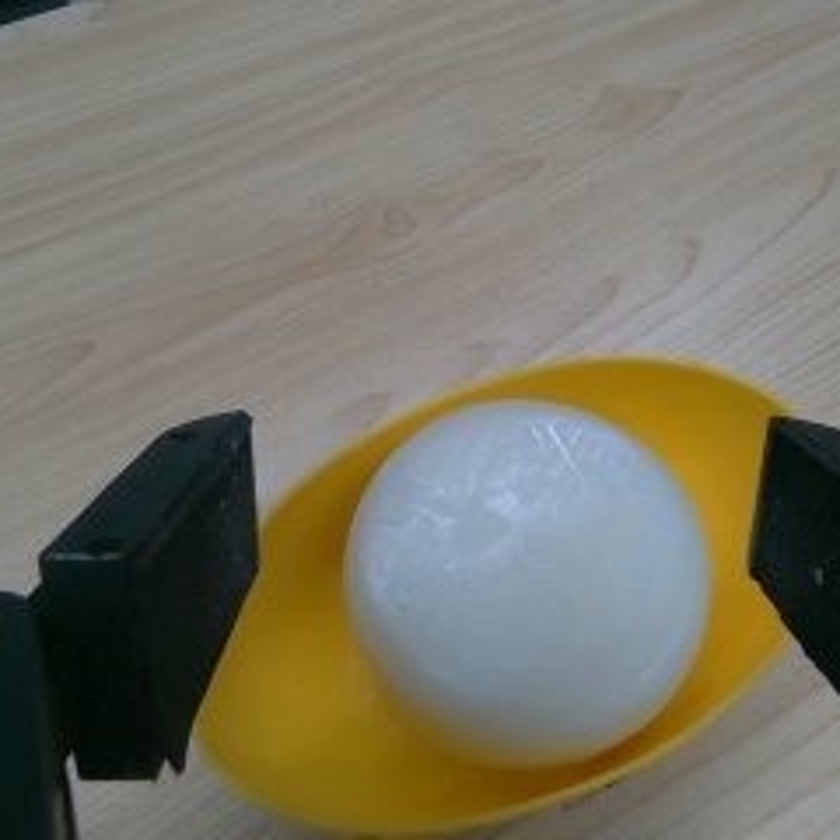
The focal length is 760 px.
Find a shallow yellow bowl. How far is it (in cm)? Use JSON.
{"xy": [666, 407], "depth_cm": 16.2}
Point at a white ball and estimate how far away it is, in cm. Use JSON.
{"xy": [530, 575], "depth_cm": 12.6}
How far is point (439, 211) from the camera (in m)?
0.258
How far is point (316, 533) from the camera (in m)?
0.150
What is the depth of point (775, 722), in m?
0.176
